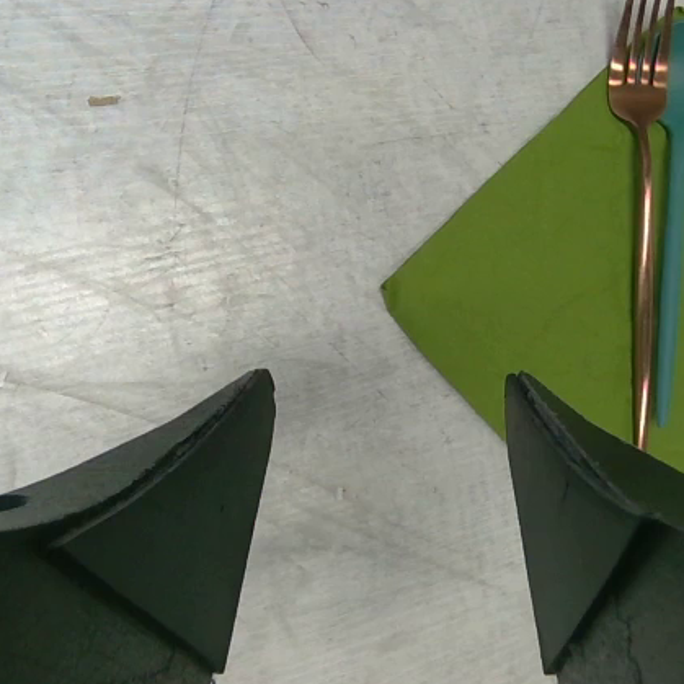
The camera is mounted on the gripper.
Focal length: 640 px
Right or left: which way would the blue handle at (679, 133) need to move to be horizontally centred in the frame?

left

Is the fork at (639, 62) farther right than the robot hand? Answer yes or no.

yes

